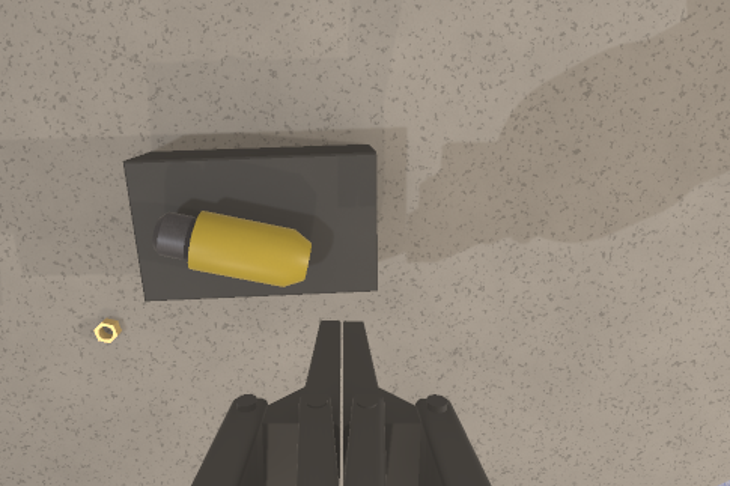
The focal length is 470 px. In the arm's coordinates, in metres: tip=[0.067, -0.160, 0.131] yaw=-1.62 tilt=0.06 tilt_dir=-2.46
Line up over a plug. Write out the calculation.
Plug: at (234, 247)
Spot straight below the gripper: (335, 270)
Gap right in the image ~ -0.036 m
Gap up in the image ~ 0.029 m
Image right, in the arm's axes = (cos(yaw), sin(yaw)) = (cos(-1.62), sin(-1.62)) = (-0.049, -0.999)
Image up, in the arm's axes = (-sin(yaw), cos(yaw)) = (0.999, -0.049)
Move = gap right * image right + gap up * image up = -0.036 * (-0.049, -0.999) + 0.029 * (0.999, -0.049) = (0.031, 0.035) m
Target = tip + move = (0.067, -0.160) + (0.031, 0.035) = (0.098, -0.125) m
Distance to move = sqrt(0.031**2 + 0.035**2) = 0.047 m
Lined up already (within 0.02 m)? 0.047 >= 0.02, so no
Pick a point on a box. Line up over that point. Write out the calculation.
Box: at (268, 194)
Spot straight below the gripper: (335, 270)
Gap right in the image ~ -0.026 m
Gap up in the image ~ 0.043 m
Image right, in the arm's axes = (cos(yaw), sin(yaw)) = (cos(-1.62), sin(-1.62)) = (-0.049, -0.999)
Image up, in the arm's axes = (-sin(yaw), cos(yaw)) = (0.999, -0.049)
Move = gap right * image right + gap up * image up = -0.026 * (-0.049, -0.999) + 0.043 * (0.999, -0.049) = (0.044, 0.024) m
Target = tip + move = (0.067, -0.160) + (0.044, 0.024) = (0.111, -0.136) m
Distance to move = sqrt(0.044**2 + 0.024**2) = 0.050 m
Lined up already (within 0.02 m)? 0.050 >= 0.02, so no
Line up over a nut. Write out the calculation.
Nut: at (104, 334)
Spot straight below the gripper: (335, 270)
Gap right in the image ~ -0.110 m
Gap up in the image ~ -0.030 m
Image right, in the arm's axes = (cos(yaw), sin(yaw)) = (cos(-1.62), sin(-1.62)) = (-0.049, -0.999)
Image up, in the arm's axes = (-sin(yaw), cos(yaw)) = (0.999, -0.049)
Move = gap right * image right + gap up * image up = -0.110 * (-0.049, -0.999) + (-0.030) * (0.999, -0.049) = (-0.025, 0.111) m
Target = tip + move = (0.067, -0.160) + (-0.025, 0.111) = (0.042, -0.049) m
Distance to move = sqrt((-0.025)**2 + 0.111**2) = 0.114 m
Lined up already (within 0.02 m)? 0.114 >= 0.02, so no
